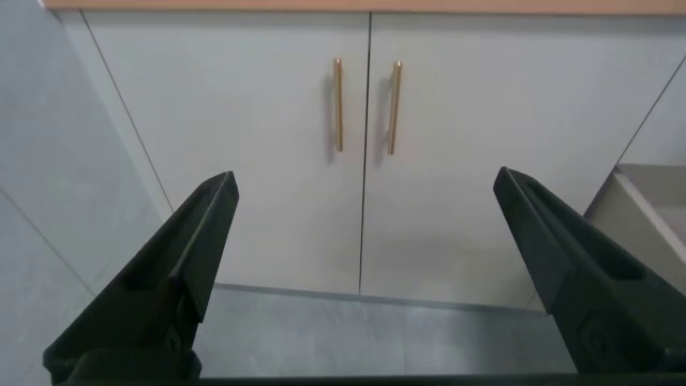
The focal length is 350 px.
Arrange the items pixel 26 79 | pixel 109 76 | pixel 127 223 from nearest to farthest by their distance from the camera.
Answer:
pixel 26 79 → pixel 109 76 → pixel 127 223

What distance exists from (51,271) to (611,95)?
0.85 m

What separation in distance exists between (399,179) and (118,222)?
51.9 cm

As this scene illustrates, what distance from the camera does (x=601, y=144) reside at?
543 millimetres

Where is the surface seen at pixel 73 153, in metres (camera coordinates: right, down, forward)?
(-0.410, -0.066, 0.538)

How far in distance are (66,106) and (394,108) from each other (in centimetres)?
48.4

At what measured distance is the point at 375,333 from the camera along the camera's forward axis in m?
0.96

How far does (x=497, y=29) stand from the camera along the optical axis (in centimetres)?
44.2

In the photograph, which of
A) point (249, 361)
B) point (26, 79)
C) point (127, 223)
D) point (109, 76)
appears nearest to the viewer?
point (26, 79)

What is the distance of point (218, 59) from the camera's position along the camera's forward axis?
509mm

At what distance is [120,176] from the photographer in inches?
25.12

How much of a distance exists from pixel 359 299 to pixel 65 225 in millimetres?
734

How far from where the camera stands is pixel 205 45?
49.7 cm

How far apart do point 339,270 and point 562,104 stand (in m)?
0.56

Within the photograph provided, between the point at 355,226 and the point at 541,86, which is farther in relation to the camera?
the point at 355,226

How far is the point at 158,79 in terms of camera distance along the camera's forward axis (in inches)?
21.35

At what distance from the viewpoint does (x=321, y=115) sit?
55.6 cm

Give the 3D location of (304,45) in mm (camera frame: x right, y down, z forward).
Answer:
(-49, -208, 483)

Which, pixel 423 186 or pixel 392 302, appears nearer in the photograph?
pixel 423 186

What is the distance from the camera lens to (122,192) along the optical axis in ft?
2.13

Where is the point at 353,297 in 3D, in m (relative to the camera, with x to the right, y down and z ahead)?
(0.037, 0.296, 1.037)

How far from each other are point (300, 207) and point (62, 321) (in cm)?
42.5

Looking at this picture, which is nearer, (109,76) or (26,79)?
(26,79)
